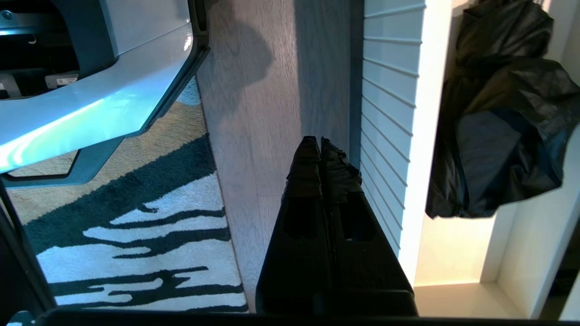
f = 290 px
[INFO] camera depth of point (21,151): 36.1 cm.
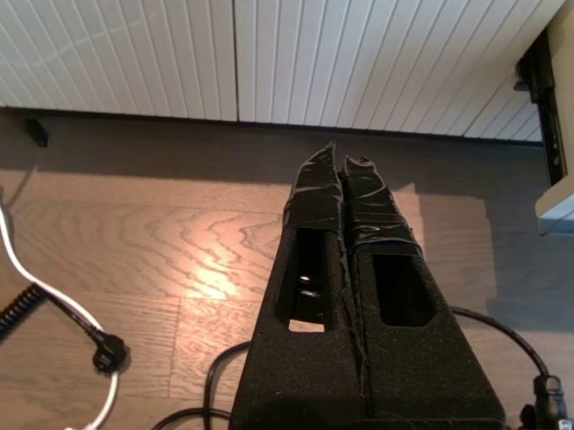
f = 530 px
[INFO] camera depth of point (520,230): 79.6 cm.
